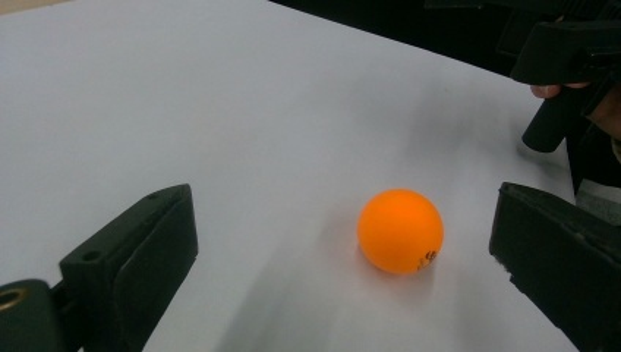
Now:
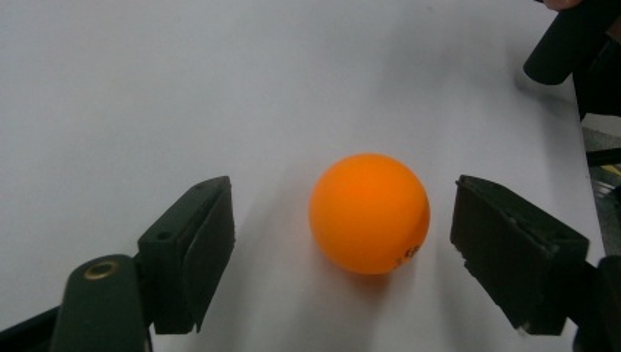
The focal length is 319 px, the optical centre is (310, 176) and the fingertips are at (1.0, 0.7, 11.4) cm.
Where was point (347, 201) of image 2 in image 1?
[386, 218]
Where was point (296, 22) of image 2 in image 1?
[343, 97]
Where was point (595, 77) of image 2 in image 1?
[583, 148]
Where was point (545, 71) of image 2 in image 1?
[539, 141]
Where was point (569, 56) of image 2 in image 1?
[553, 131]
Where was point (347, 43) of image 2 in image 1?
[382, 114]
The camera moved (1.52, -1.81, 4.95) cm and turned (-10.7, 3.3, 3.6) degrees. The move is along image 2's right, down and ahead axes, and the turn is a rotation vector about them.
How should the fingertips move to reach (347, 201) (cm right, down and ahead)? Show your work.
Match in image 1: (386, 218)
Lens distortion: small
Corrected for the turn = (386, 218) rotated by (10.7, -3.3, -3.6) degrees = (367, 154)
Disparity in y = 154 - 201 = -47 px
Pixels from centre = 154 - 176 = -22 px
Depth = (focal length * move down - pixels from centre * move ahead) / disparity = (319 * (-1.81) - (-22) * 4.95) / (-47) = (-577.39 - (-108.9)) / (-47) = -468.49 / (-47) = 10.0 cm
Right of the camera = (x - centre x) * depth / focal length = (347 - 310) * 10.0 / 319 = 1.2 cm
Down from the camera = (y - centre y) * depth / focal length = (201 - 176) * 10.0 / 319 = 0.8 cm
Offset = (right, down, depth) - fingertips = (1.2, 0.8, 10.0) - (1.0, 0.7, 11.4) = (0.2, 0.1, -1.4) cm
Between the fingers? yes
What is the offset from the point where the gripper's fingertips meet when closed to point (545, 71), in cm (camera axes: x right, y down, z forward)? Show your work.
Match in image 1: (539, 141)
Lens distortion: small
Corrected for the turn = (539, 141) rotated by (10.7, -3.3, -3.6) degrees = (517, 67)
Disparity in x = 517 - 545 = -28 px
Pixels from centre = 517 - 310 = 207 px
Depth = (focal length * move right - pixels from centre * move ahead) / disparity = (319 * 1.52 - 207 * 4.95) / (-28) = (484.88 - 1024.65) / (-28) = -539.77 / (-28) = 19.3 cm
Right of the camera: about 14.3 cm
Down from the camera: about -6.5 cm
Offset = (right, down, depth) - fingertips = (14.3, -6.5, 19.3) - (1.0, 0.7, 11.4) = (13.3, -7.2, 7.9) cm
Between the fingers? no
